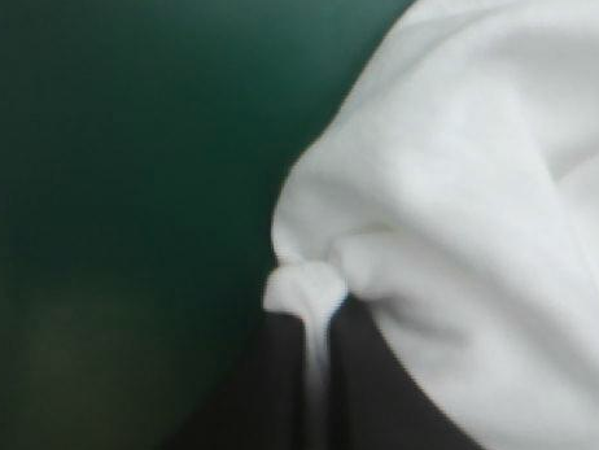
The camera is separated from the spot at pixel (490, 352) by 108 mm.
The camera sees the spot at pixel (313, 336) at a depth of 105 mm.
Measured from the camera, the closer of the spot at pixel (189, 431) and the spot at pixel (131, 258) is the spot at pixel (189, 431).
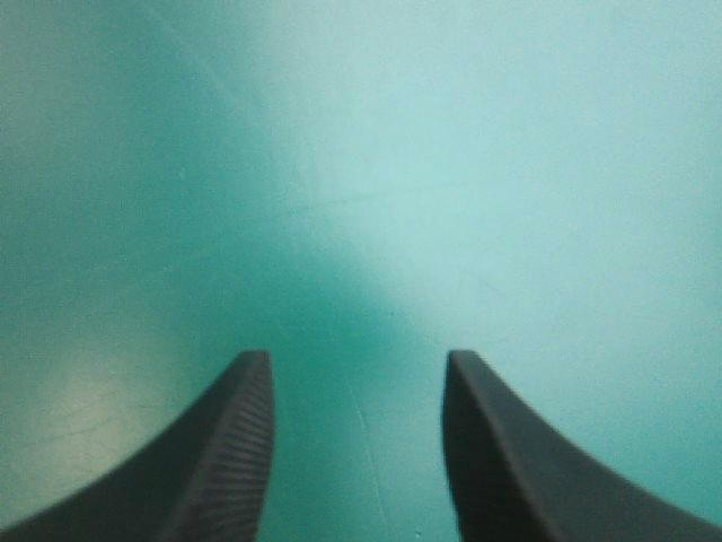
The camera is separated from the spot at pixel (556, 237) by 226 mm.
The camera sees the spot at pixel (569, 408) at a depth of 226 mm.
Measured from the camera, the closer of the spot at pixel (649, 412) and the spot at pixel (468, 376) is the spot at pixel (468, 376).
